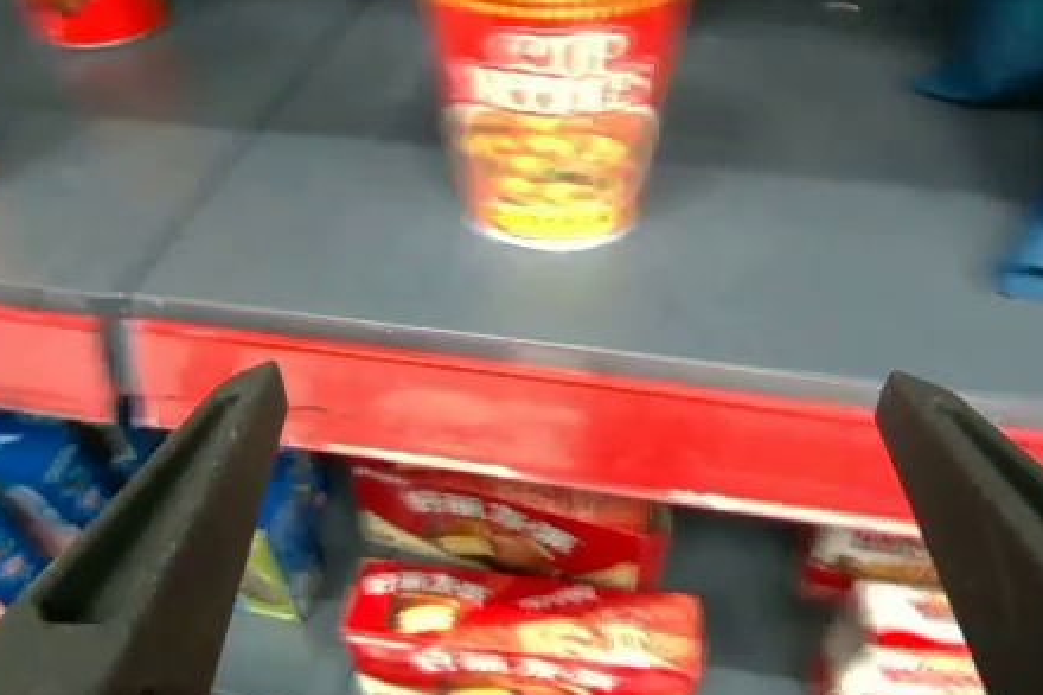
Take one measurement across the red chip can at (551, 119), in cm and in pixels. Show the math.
Physical size ≈ 7.7 cm
Endpoints: (444, 119), (657, 119)
Apparent size = 657 - 444 = 213 px
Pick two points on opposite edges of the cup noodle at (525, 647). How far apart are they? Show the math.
Physical size ≈ 24.4 cm
Endpoints: (342, 625), (700, 669)
Apparent size = √((700 - 342)² + (669 - 625)²) = 361 px
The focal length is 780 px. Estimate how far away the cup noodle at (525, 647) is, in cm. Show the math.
Depth = focal length · physical size / apparent size = 780 · 24.4 / 361 = 52.7 cm
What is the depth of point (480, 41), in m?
0.25
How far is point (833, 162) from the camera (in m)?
0.36
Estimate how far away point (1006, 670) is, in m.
0.09
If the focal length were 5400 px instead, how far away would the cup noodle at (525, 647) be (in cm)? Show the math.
Depth = focal length · physical size / apparent size = 5400 · 24.4 / 361 = 365.0 cm
